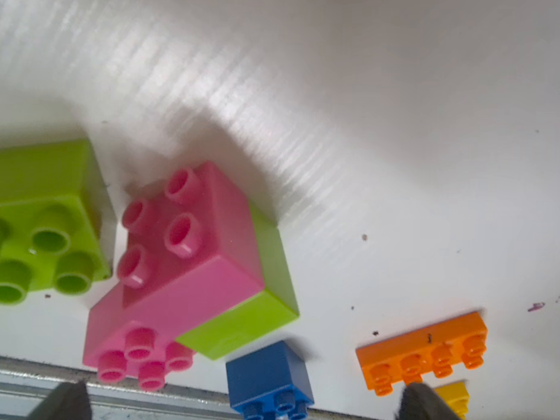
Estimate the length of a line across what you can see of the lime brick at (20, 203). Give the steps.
Real size ≈ 3.4 cm
Edge pixels: (14, 147), (30, 291)
Size in pixels = sqrt((30 - 14)^2 + (291 - 147)^2) = 145 px
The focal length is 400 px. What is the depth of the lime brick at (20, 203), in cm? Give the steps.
Depth = focal length * real size / size in pixels = 400 * 3.4 / 145 = 9.4 cm
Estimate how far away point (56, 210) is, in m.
0.092
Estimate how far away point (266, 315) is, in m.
0.121
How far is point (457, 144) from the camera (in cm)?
12.5
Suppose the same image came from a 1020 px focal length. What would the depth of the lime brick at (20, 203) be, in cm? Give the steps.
Depth = focal length * real size / size in pixels = 1020 * 3.4 / 145 = 23.9 cm
